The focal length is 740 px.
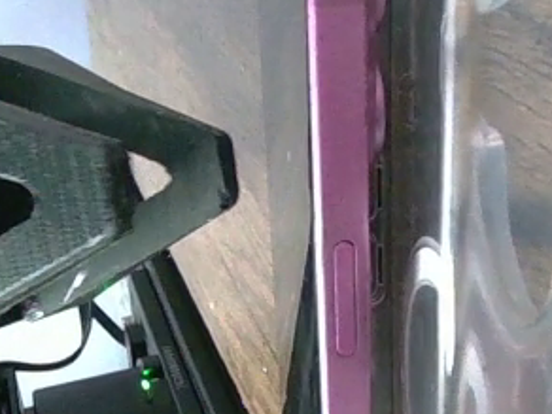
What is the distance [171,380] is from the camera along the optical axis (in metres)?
0.35

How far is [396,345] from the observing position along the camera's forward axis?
92 millimetres

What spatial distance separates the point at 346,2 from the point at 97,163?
0.06m

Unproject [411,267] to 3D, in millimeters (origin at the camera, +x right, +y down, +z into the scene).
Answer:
(17, 7, 89)

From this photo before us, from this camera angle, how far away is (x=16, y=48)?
18.5 cm

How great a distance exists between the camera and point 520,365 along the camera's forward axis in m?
0.07

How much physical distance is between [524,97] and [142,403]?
30.3 cm

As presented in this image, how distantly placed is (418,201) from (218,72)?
14.9 centimetres

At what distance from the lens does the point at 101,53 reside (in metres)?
0.48

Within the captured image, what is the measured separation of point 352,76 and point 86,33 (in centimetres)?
54.8

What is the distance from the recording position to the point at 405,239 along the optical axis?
0.09 meters

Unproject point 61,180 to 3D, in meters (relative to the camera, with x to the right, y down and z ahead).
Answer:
(-0.033, -0.004, 0.123)

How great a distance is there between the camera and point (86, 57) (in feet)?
1.96

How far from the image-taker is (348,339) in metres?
0.08

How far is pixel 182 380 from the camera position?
1.145 ft

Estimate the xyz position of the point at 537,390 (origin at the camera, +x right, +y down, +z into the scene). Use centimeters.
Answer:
(2.6, 1.8, 7.1)
